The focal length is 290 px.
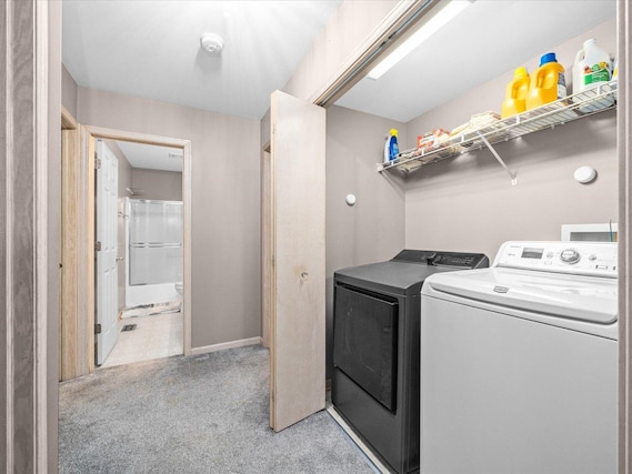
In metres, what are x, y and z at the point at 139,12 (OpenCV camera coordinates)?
(-0.94, -1.21, 1.61)

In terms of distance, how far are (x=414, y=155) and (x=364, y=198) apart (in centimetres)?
50

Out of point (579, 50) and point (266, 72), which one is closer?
point (579, 50)

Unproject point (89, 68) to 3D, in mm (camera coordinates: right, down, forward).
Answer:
(-1590, -1191, 2128)

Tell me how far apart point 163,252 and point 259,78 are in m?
4.17

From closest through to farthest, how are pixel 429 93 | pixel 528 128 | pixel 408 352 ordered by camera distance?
pixel 408 352
pixel 528 128
pixel 429 93

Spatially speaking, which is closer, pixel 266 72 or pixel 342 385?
pixel 342 385

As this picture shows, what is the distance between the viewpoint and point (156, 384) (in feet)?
7.38

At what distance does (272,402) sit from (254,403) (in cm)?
36

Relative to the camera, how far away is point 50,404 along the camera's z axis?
88 cm

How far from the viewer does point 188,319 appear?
2.73 metres

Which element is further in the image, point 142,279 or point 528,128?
point 142,279

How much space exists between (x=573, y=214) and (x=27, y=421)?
226 cm

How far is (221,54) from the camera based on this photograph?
1.96 m

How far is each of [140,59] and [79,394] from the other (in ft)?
7.77

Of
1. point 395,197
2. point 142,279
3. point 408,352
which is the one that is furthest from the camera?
point 142,279

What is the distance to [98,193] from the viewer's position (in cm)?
255

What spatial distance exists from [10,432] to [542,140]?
2420 millimetres

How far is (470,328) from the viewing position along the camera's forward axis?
1033 mm

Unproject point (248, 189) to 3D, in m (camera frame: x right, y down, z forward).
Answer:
(-0.68, -0.49, 3.00)

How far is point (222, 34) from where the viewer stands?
177 cm

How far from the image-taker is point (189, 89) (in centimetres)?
241

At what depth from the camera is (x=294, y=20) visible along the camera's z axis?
63.2 inches
